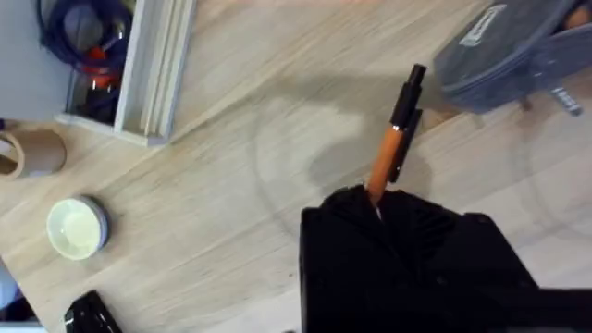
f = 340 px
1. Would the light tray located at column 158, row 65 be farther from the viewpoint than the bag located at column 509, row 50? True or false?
True
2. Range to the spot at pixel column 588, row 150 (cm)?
33.2 centimeters
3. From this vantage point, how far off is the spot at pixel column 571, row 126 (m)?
0.332 meters
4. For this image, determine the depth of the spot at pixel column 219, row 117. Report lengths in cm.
39.8 centimeters
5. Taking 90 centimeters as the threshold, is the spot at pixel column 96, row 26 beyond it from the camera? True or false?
False
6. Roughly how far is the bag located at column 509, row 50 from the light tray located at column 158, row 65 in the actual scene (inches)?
13.5 inches
